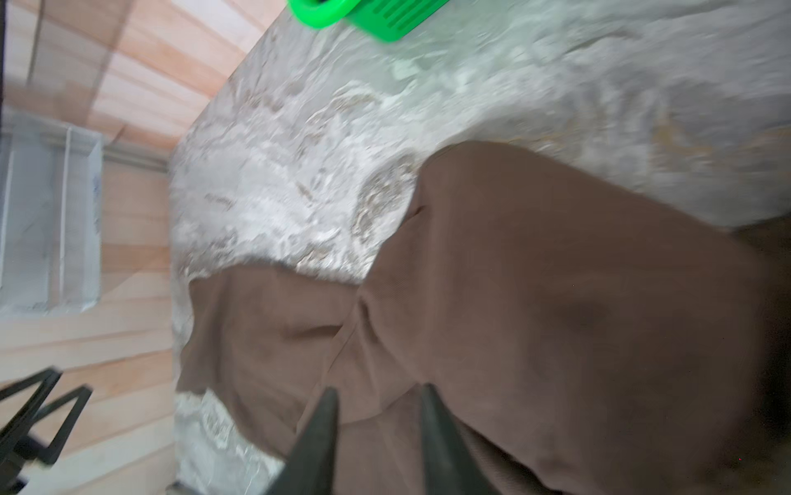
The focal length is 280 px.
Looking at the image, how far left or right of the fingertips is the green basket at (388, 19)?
0.015 metres to the right
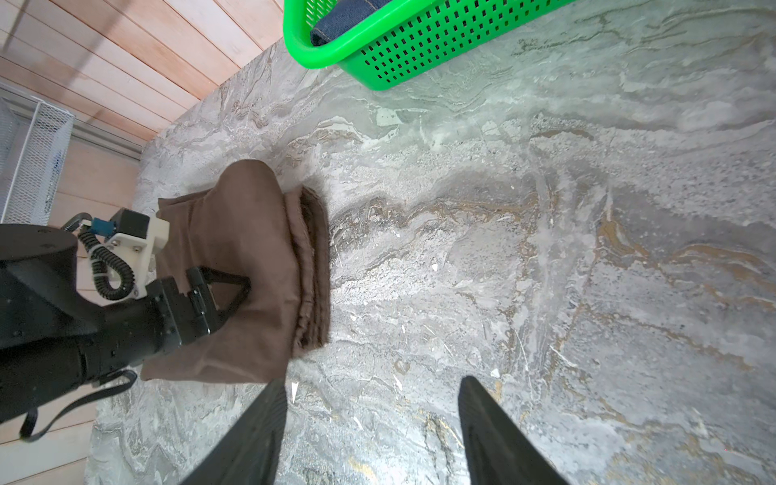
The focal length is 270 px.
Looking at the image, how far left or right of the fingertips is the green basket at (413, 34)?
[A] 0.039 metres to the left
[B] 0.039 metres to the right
B
